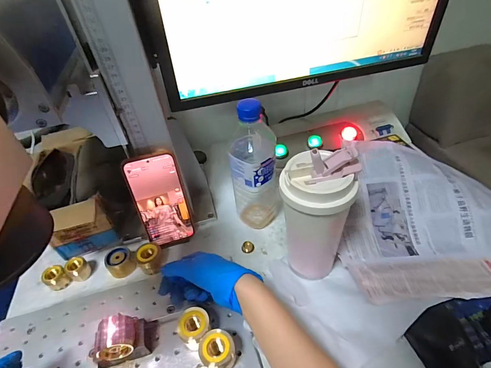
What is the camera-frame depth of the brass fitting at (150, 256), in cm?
45.9
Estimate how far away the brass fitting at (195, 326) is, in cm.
36.9
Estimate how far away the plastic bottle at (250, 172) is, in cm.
45.5
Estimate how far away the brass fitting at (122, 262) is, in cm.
46.3
